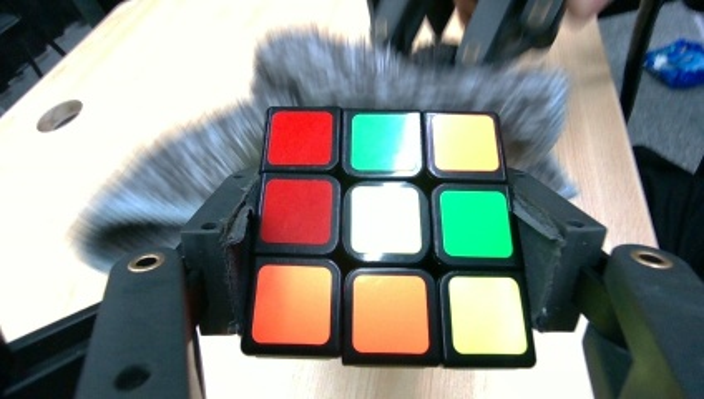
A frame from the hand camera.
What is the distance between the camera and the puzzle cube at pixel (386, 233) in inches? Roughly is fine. 3 inches
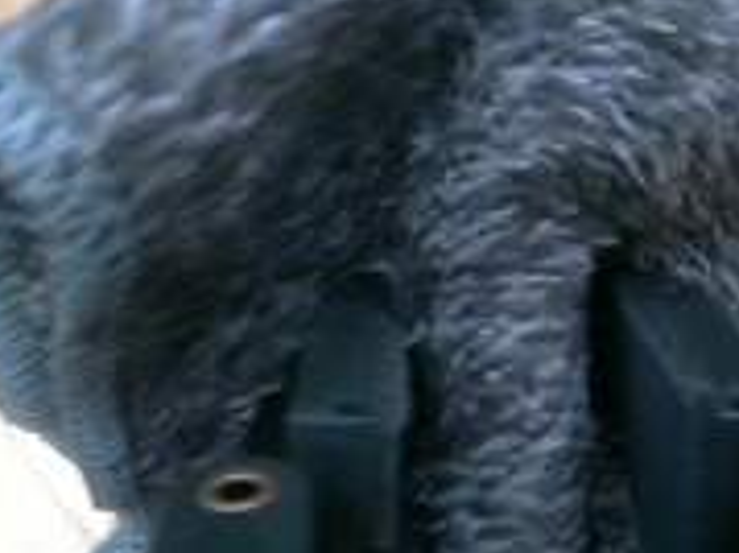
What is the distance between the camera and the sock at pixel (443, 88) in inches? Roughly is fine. 3 inches
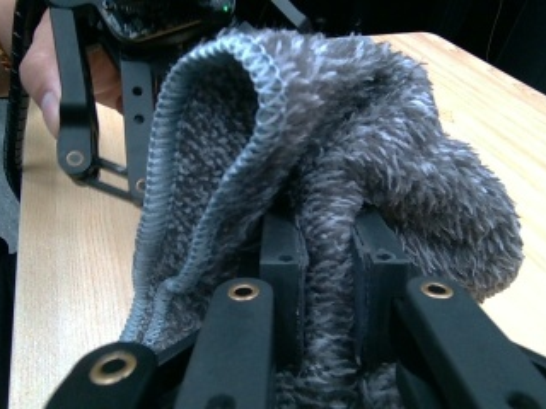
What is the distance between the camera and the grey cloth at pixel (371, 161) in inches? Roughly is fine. 3 inches
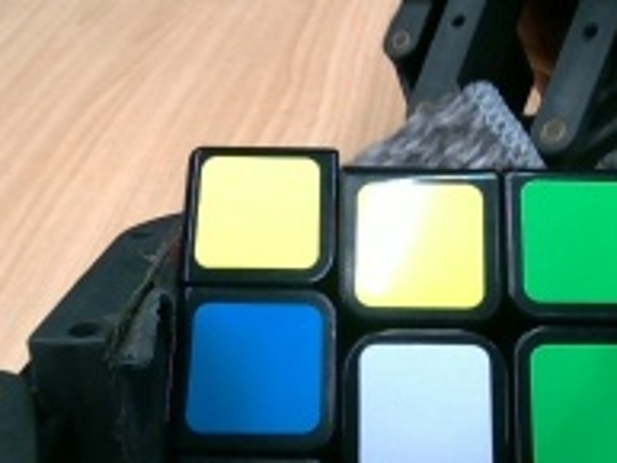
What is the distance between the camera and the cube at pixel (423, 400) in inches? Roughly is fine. 3 inches
